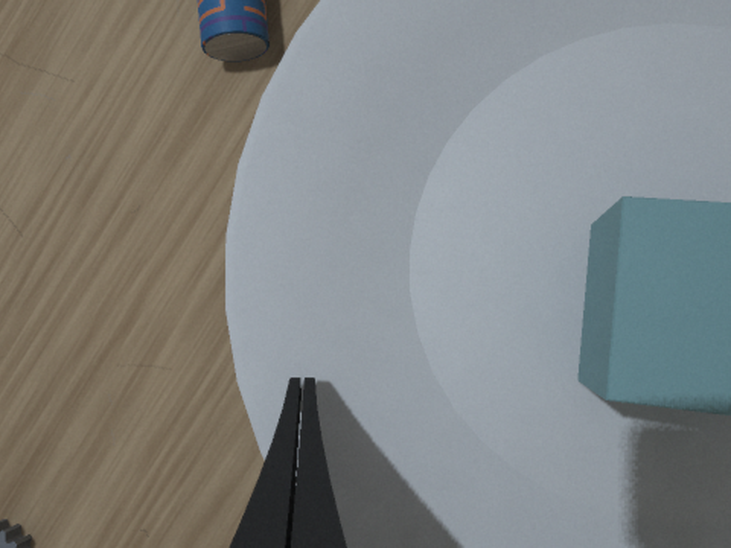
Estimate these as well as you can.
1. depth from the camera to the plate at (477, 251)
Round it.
0.19 m from the camera.
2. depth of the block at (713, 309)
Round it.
0.13 m from the camera.
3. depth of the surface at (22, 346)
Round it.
0.22 m from the camera.
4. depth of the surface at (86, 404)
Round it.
0.21 m from the camera.
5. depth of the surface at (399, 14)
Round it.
0.18 m from the camera.
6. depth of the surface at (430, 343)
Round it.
0.19 m from the camera.
